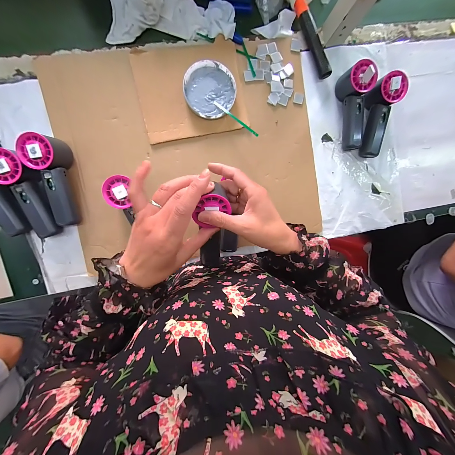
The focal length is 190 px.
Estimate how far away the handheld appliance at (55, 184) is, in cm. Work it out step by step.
Edge pixels: (26, 131), (79, 224)
Real span ≈ 19.0 cm
Span in pixels = √((79 − 26)² + (224 − 131)²) = 107 px
Depth = focal length × real span / span in pixels = 190 × 19.0 / 107 = 33.7 cm
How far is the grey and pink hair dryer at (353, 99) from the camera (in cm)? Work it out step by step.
Edge pixels: (365, 58), (343, 150)
Real span ≈ 19.7 cm
Span in pixels = √((365 − 343)² + (150 − 58)²) = 95 px
Depth = focal length × real span / span in pixels = 190 × 19.7 / 95 = 39.4 cm
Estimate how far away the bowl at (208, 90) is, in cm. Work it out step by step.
Edge pixels: (208, 59), (208, 120)
Real span ≈ 11.9 cm
Span in pixels = 120 − 59 = 61 px
Depth = focal length × real span / span in pixels = 190 × 11.9 / 61 = 37.1 cm
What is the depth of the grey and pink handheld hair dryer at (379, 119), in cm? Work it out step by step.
Edge pixels: (398, 70), (359, 156)
Real span ≈ 20.4 cm
Span in pixels = √((398 − 359)² + (156 − 70)²) = 94 px
Depth = focal length × real span / span in pixels = 190 × 20.4 / 94 = 41.2 cm
